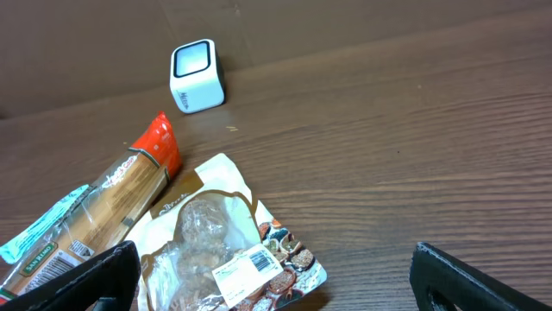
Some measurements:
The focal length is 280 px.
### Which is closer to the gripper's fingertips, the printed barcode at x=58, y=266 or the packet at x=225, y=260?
packet

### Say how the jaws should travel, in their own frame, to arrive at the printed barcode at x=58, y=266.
left: 8.0 inches, then down: 5.3 inches, then forward: 4.8 inches

